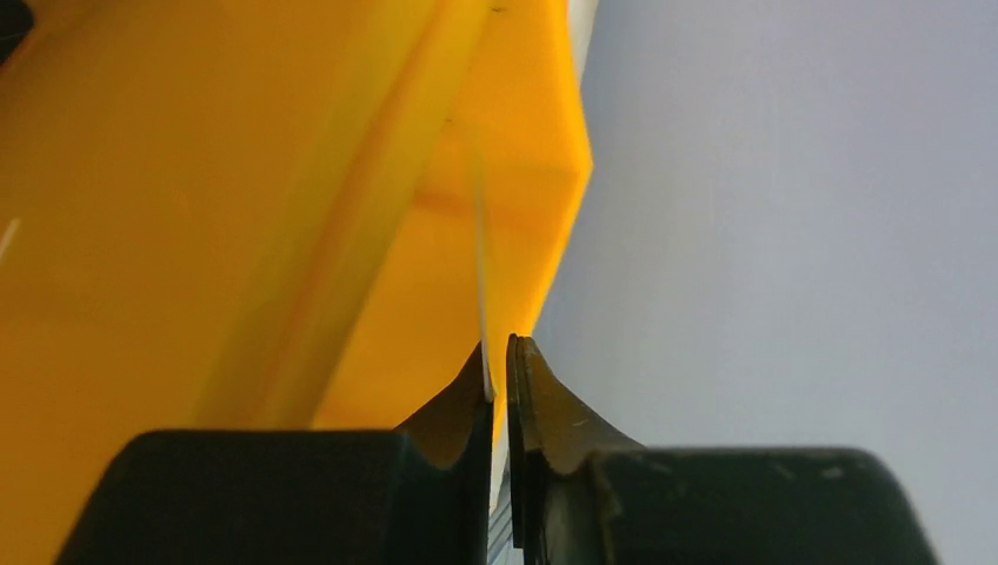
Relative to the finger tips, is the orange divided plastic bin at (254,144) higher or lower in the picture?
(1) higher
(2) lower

(1)

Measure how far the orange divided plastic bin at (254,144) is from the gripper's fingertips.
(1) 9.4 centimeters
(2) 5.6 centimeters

(1)

